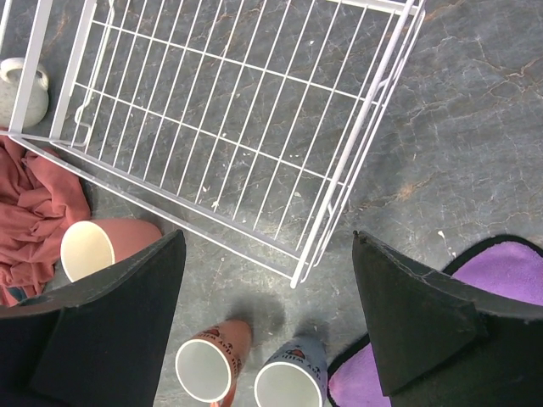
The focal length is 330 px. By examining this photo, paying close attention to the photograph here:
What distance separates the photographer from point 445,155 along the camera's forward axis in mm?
340

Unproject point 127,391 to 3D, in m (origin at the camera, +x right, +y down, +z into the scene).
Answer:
(-0.040, 0.052, 0.091)

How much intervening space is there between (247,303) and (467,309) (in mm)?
380

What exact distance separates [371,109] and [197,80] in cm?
22.7

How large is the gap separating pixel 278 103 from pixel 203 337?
280mm

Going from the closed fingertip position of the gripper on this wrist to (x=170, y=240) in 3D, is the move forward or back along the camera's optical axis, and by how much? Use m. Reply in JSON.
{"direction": "back", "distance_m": 0.019}

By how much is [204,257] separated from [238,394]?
0.19 meters

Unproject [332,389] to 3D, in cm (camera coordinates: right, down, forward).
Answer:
(7.1, 21.8, 38.7)

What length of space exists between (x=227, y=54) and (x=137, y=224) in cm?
24.6

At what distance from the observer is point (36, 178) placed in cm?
50.9

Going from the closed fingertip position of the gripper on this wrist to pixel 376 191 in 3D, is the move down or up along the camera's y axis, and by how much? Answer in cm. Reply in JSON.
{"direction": "up", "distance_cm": 3.2}

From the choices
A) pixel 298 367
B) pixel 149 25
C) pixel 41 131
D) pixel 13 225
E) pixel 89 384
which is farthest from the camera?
pixel 41 131

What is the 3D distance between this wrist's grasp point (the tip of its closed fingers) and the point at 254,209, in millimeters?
267

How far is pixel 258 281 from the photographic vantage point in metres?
0.42

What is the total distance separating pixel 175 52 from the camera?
443 millimetres

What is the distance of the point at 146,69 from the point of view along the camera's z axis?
18.10 inches

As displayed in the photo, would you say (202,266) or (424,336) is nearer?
(424,336)

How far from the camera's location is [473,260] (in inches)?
13.09

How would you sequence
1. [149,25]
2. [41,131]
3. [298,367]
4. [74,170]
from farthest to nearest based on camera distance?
[41,131]
[149,25]
[74,170]
[298,367]

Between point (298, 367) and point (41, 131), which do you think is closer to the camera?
point (298, 367)

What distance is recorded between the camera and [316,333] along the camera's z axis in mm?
396

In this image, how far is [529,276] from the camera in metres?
0.31

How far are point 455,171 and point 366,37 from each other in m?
0.17

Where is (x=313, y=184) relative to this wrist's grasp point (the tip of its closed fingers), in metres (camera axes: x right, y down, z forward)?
(0.051, -0.041, 0.239)

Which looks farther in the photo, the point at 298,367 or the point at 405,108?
the point at 405,108

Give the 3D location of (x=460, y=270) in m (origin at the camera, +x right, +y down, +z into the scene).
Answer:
(0.193, 0.068, 0.336)

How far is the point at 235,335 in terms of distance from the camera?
383 millimetres
